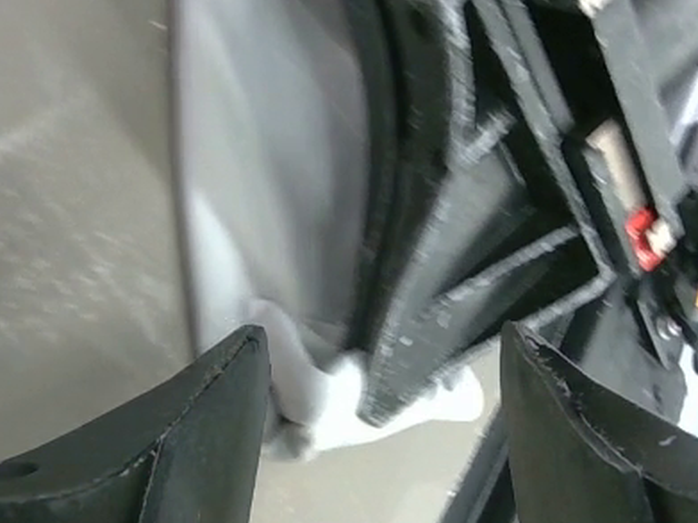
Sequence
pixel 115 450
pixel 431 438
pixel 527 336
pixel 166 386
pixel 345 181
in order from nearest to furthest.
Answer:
pixel 115 450 → pixel 166 386 → pixel 527 336 → pixel 345 181 → pixel 431 438

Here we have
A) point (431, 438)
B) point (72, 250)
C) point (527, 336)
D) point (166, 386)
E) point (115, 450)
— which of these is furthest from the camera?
point (431, 438)

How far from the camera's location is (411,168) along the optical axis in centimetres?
17.2

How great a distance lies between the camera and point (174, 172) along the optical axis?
0.599ft

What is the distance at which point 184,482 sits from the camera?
90mm

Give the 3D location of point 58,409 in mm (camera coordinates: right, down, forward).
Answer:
(-64, 32, 155)

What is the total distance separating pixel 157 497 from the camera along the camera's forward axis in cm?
8.0

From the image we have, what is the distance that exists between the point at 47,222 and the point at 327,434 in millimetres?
90

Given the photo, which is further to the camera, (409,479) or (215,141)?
(409,479)

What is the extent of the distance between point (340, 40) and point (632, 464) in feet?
0.599

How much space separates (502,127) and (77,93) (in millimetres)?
100

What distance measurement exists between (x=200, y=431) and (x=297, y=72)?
0.141 metres

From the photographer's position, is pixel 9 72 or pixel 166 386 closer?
pixel 166 386

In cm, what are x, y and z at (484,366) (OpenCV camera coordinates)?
(5.5, 4.2, 27.9)

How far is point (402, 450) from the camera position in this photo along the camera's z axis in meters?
0.239

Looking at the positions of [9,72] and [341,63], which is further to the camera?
[341,63]

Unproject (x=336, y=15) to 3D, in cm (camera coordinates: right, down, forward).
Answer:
(-0.4, -8.1, 22.7)

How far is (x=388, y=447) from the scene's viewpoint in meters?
0.233

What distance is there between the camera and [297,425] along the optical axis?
0.194 m

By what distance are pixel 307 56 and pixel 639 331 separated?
266 millimetres

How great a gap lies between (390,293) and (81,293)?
7.5cm

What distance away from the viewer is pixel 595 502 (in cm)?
7.9

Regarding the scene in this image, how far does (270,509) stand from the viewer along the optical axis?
19.5cm
